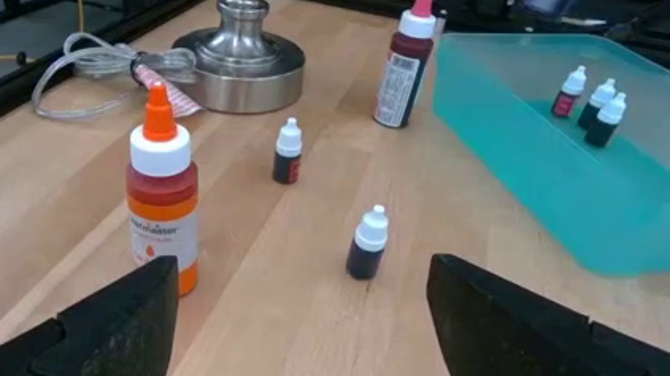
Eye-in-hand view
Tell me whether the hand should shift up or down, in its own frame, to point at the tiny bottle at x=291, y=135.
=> down
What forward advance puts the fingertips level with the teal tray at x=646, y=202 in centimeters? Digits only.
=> 17.5
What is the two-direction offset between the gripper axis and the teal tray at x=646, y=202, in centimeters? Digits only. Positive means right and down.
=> [20.9, 4.9]
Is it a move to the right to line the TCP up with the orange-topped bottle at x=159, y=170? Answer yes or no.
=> no
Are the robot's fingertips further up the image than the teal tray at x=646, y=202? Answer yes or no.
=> no
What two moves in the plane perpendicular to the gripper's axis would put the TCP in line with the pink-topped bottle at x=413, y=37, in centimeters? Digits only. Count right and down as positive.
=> [10.9, -3.2]
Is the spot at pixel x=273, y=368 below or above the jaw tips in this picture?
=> below
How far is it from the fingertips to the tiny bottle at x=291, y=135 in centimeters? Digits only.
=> 25.6
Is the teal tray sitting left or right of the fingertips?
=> right
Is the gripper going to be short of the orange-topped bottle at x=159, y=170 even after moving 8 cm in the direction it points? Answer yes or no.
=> yes
